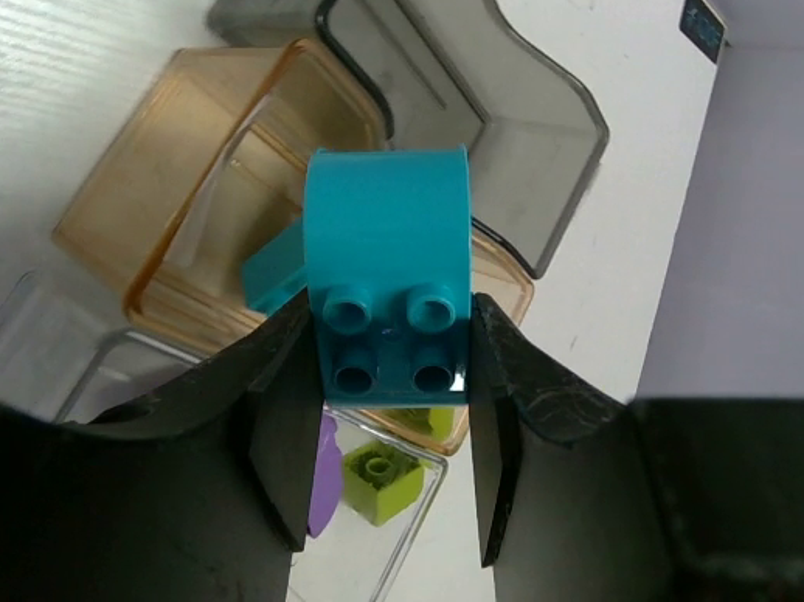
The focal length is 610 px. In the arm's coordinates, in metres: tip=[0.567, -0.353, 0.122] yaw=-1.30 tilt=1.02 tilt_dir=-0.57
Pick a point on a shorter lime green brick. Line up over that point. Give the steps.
Shorter lime green brick: pixel (385, 478)
Spot straight below the gripper: (189, 234)
Error right in the image ≈ 0.072 m
Error up in the image ≈ -0.130 m
Image right, in the arm's axes = (cos(yaw), sin(yaw)) = (cos(-1.30), sin(-1.30)) = (0.267, -0.964)
Image up, in the arm's axes = (-sin(yaw), cos(yaw)) = (0.964, 0.267)
Move = error right · image right + error up · image up = 0.072 · (0.267, -0.964) + (-0.130) · (0.964, 0.267) = (-0.106, -0.104) m
Target = tip + move = (0.567, -0.353) + (-0.106, -0.104) = (0.461, -0.457) m
Length of the move = √((-0.106)² + (-0.104)²) = 0.148 m
Lined up before the move (within 0.02 m)? 0.148 ≥ 0.02, so no
